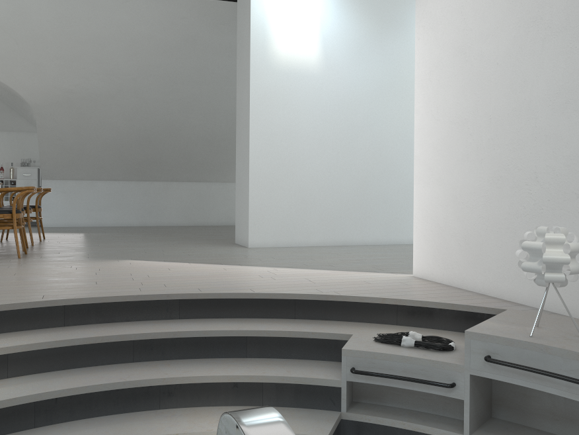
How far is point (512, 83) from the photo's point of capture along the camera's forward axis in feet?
12.2

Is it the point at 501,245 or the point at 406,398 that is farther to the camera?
the point at 501,245

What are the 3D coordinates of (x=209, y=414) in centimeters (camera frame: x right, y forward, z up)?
(-43, 321, -106)

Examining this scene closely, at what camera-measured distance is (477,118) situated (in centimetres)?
406

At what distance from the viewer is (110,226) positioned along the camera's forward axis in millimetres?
11609

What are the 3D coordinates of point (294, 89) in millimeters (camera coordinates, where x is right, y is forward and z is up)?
(63, 7450, 1643)

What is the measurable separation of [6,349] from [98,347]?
1.60 feet

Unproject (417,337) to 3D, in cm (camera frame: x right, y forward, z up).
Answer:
(74, 340, -69)

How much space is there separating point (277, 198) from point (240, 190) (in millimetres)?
591

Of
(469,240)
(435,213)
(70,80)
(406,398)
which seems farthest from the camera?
(70,80)

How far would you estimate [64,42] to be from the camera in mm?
8722

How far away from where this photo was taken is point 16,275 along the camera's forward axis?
475cm

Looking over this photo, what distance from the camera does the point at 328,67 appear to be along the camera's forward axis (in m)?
7.59

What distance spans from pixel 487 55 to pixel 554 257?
177 centimetres

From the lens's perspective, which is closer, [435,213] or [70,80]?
[435,213]

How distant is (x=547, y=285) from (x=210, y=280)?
2.53 m

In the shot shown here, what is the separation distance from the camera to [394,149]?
795 centimetres

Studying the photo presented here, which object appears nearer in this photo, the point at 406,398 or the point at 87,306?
the point at 406,398

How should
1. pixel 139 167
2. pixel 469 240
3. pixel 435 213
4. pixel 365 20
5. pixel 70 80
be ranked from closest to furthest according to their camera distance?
pixel 469 240 < pixel 435 213 < pixel 365 20 < pixel 70 80 < pixel 139 167

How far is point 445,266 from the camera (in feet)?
14.6

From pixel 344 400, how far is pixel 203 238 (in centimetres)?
577

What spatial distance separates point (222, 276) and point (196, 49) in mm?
5597

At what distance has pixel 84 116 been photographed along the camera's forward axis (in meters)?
10.1
